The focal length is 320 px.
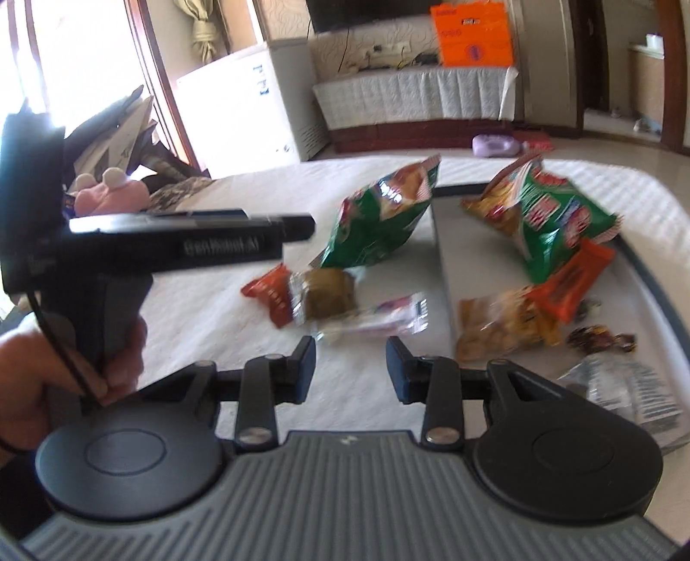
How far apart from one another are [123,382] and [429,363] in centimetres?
17.1

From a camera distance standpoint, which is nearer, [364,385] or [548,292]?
[548,292]

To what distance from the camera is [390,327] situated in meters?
0.239

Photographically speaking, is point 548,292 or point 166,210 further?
point 166,210

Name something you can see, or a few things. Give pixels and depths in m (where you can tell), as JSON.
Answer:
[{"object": "pale packet", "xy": [375, 322], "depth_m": 0.238}, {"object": "tray", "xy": [449, 276]}]

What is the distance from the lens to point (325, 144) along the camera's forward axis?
7.270 feet

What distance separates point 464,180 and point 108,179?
680mm

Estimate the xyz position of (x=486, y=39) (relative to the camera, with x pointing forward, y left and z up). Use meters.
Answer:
(1.271, -0.718, 1.210)

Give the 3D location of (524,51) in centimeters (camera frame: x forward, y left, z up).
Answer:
(149.6, -112.0, 139.2)

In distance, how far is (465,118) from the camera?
163.2 cm

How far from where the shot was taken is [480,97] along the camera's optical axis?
1506 millimetres

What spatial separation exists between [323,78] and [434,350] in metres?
2.445

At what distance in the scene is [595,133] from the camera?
172.0 cm

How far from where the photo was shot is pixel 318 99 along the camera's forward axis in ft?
6.094

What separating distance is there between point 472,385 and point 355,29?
2435 mm

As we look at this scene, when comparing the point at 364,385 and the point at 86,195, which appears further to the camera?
the point at 86,195

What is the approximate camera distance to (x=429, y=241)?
0.329 meters

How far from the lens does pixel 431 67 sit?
1596 mm
